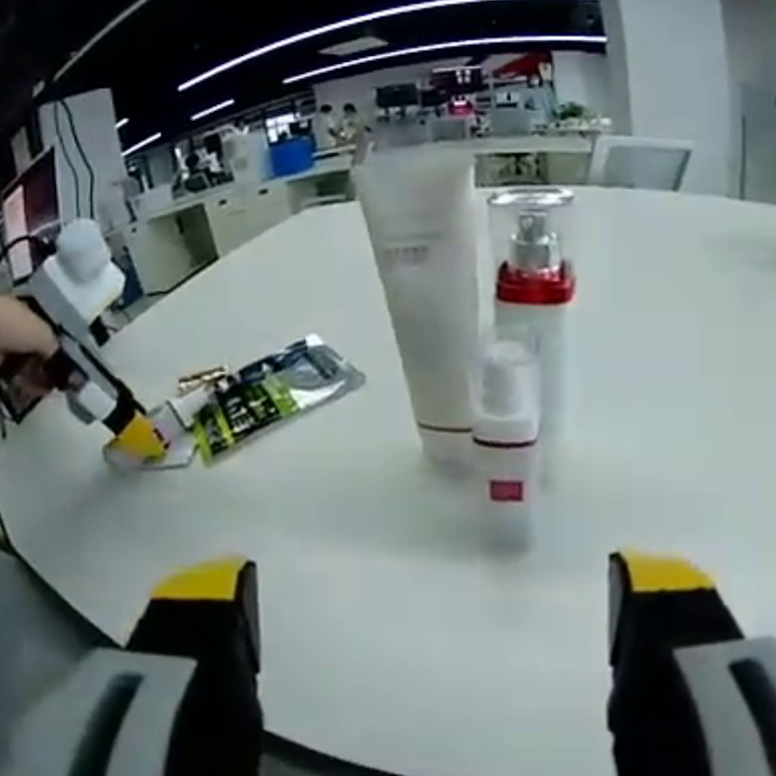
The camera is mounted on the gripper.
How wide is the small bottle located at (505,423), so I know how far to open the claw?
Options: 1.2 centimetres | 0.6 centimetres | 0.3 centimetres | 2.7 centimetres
2.7 centimetres
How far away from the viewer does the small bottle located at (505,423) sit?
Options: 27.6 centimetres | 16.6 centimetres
16.6 centimetres
